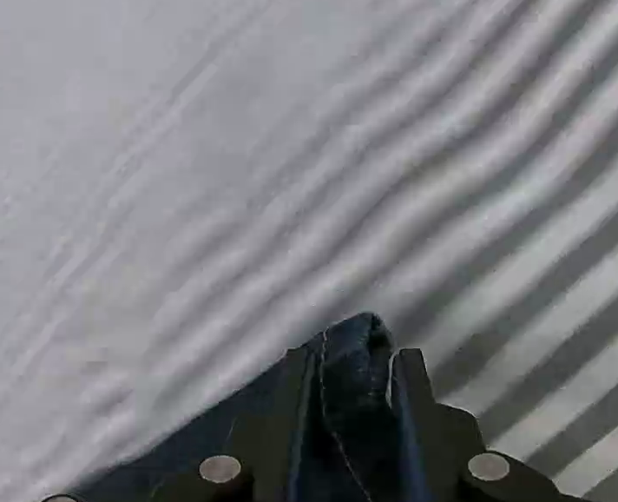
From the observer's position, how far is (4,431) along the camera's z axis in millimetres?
222

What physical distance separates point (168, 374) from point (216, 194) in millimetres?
65

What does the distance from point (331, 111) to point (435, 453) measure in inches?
4.78

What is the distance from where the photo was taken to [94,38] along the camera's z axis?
0.940ft

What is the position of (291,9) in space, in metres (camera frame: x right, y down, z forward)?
(-0.008, -0.097, 0.199)

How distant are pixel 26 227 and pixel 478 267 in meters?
0.233

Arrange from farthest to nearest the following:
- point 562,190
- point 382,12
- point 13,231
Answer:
point 13,231, point 382,12, point 562,190

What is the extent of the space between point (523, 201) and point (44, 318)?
20.7 cm

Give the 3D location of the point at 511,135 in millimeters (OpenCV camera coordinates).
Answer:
(56, -32, 138)

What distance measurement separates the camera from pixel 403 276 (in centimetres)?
14.3

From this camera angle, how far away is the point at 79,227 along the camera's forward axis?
22.8 cm

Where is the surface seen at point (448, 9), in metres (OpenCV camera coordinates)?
(0.046, -0.081, 0.161)

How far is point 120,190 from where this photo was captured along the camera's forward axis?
21.9cm

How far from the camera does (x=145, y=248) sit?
0.198 meters

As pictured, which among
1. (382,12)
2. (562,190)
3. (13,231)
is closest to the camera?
(562,190)

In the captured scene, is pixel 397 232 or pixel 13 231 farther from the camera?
pixel 13 231

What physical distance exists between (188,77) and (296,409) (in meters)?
0.168

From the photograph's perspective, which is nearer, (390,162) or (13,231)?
(390,162)

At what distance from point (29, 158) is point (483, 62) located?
0.259 meters

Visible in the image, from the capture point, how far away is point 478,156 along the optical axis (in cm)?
14.1

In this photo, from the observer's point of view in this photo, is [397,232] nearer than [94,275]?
Yes

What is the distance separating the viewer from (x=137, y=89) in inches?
9.34

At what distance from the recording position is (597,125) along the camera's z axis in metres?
0.126
